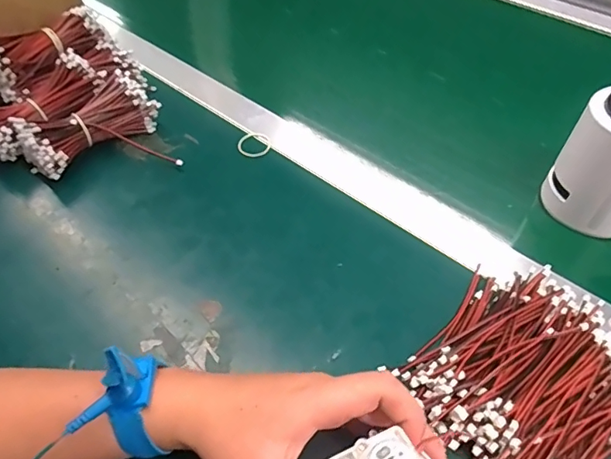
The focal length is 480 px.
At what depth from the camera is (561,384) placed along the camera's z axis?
29.1cm

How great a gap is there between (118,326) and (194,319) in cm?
5.5

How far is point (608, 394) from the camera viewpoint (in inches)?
11.63

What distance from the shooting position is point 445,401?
0.934 feet

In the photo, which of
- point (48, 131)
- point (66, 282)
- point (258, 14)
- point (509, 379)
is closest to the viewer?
point (509, 379)

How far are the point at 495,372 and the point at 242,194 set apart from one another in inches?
9.87

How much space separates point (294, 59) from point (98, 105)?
1.088 meters

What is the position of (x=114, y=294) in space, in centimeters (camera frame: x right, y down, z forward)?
(-14.5, 4.9, 36.1)

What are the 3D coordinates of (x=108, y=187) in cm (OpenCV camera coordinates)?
(-18.2, -3.9, 44.0)

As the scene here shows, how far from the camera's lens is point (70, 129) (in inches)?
17.09

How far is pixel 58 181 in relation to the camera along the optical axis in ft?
1.447

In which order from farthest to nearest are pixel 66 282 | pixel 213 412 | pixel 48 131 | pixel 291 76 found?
pixel 291 76 > pixel 48 131 > pixel 66 282 > pixel 213 412

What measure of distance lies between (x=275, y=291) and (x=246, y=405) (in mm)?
130

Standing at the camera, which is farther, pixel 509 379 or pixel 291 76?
pixel 291 76

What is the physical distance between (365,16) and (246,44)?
1.255 feet

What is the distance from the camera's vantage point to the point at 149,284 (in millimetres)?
366

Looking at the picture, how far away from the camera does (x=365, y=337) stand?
0.337 m

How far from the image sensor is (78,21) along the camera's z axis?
490 mm

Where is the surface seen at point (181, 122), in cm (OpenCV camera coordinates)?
(-12.8, -11.0, 49.1)

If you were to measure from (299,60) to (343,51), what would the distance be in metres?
0.139

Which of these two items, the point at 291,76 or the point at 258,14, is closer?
the point at 258,14

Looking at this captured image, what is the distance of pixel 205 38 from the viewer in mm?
1297

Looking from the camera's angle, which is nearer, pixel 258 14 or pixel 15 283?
pixel 15 283
